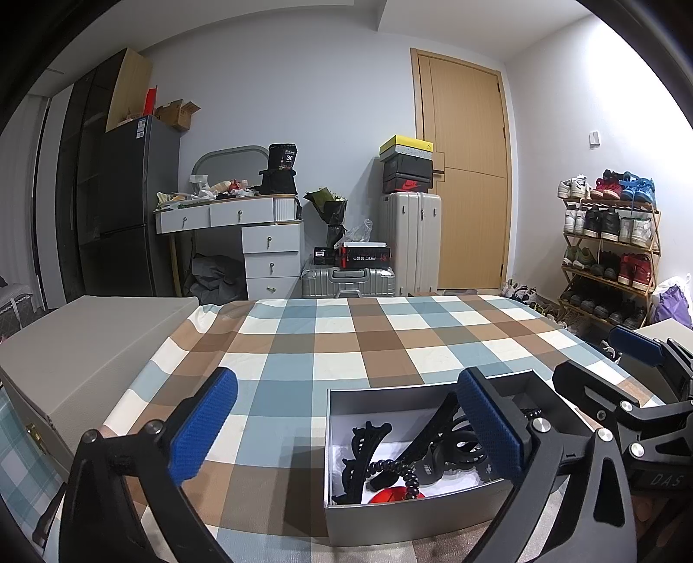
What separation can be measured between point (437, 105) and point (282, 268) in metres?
1.758

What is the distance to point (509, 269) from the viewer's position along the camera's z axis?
207.4 cm

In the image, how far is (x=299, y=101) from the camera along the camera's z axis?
1.559 metres

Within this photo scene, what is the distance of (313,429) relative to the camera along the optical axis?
219 mm

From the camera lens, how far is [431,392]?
0.185m

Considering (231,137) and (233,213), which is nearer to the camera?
(233,213)

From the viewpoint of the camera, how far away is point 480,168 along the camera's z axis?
5.975ft

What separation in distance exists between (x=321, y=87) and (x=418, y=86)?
0.764m

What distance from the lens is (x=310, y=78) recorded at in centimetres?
150.1

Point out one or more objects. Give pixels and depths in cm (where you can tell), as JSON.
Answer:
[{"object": "checked tablecloth", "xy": [338, 347], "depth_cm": 37.0}, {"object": "black beaded strand", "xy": [396, 470]}]

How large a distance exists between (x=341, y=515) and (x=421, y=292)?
4.949ft

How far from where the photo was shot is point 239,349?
0.354 meters

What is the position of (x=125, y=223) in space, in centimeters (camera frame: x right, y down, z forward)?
(-146.4, -47.9, 125.9)

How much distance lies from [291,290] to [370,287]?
49.9 centimetres

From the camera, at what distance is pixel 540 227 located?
5.425ft

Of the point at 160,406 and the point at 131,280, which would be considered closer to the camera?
the point at 160,406

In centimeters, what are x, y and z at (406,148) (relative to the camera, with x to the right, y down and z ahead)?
(35.7, -88.1, 139.5)

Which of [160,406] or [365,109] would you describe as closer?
[160,406]
